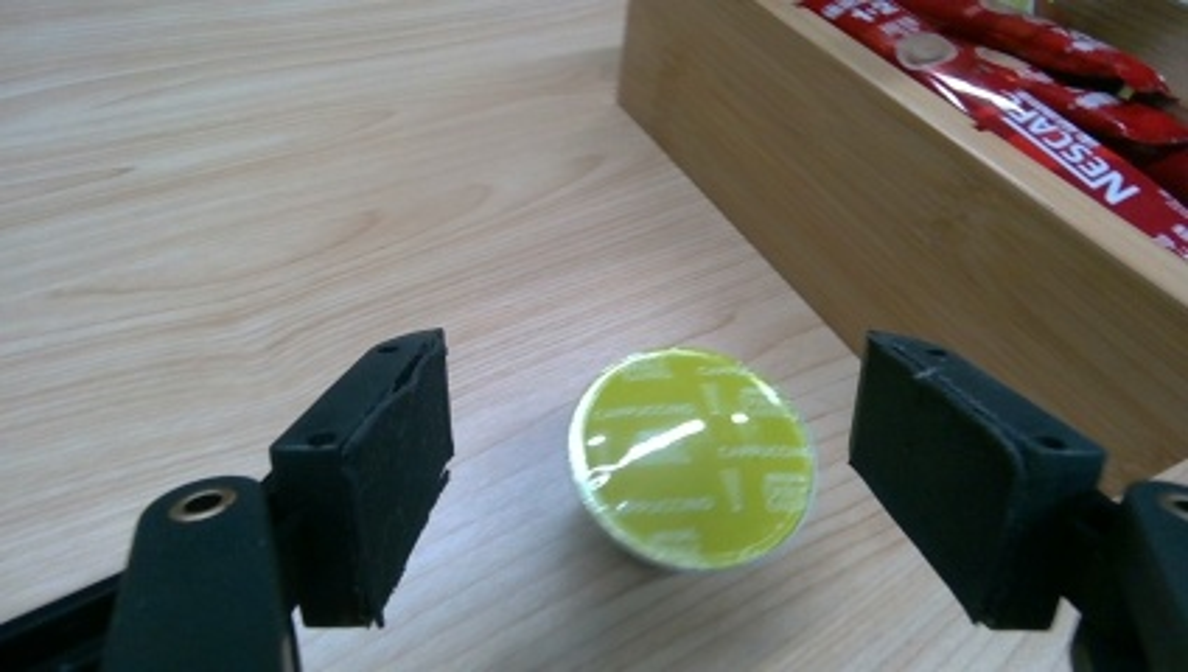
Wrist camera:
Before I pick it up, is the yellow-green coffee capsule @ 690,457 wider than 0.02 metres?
yes

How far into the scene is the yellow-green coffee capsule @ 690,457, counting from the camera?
about 128 millimetres

